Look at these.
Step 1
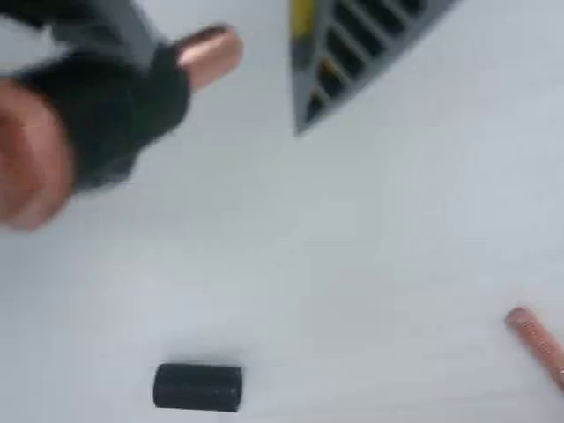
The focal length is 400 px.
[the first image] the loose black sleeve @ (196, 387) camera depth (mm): 233
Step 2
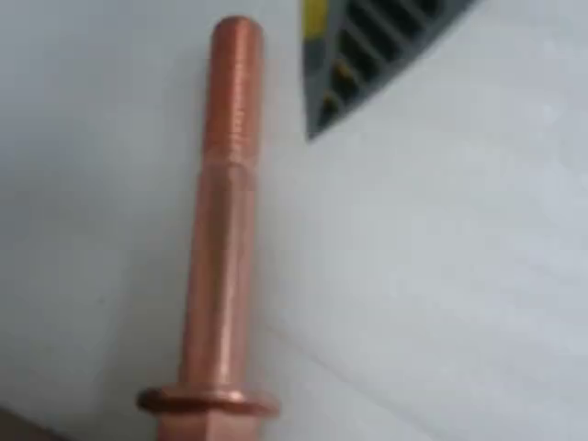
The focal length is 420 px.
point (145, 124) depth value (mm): 129
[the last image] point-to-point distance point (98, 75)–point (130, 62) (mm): 10
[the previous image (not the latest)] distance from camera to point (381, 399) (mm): 233
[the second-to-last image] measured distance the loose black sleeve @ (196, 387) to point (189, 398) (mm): 7
